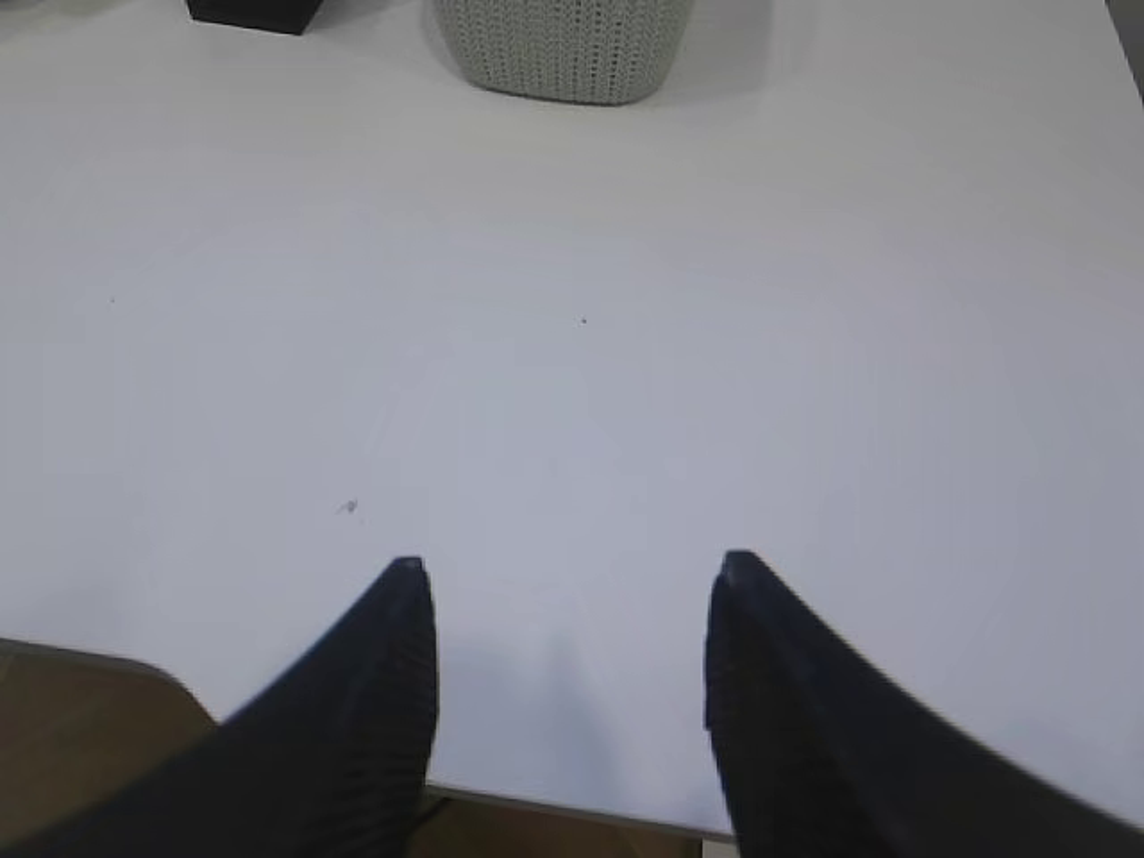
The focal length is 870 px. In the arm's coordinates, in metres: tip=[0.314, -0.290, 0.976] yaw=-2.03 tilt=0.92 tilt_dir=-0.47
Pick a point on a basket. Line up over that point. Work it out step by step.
Basket: pixel (585, 52)
Going straight down, the gripper lands at: (543, 754)
Gap right in the picture: about 0.021 m
Gap up in the picture: about 0.351 m
Picture right, in the arm's axes = (cos(yaw), sin(yaw)) = (cos(-2.03), sin(-2.03)) = (-0.443, -0.896)
Picture up, in the arm's axes = (-sin(yaw), cos(yaw)) = (0.896, -0.443)
Move = gap right * picture right + gap up * picture up = 0.021 * (-0.443, -0.896) + 0.351 * (0.896, -0.443) = (0.305, -0.174) m
Goal = tip + move = (0.314, -0.290) + (0.305, -0.174) = (0.619, -0.464) m
Length of the move = sqrt(0.305^2 + (-0.174)^2) = 0.351 m
Lined up already (within 0.02 m)? 0.351 >= 0.02, so no
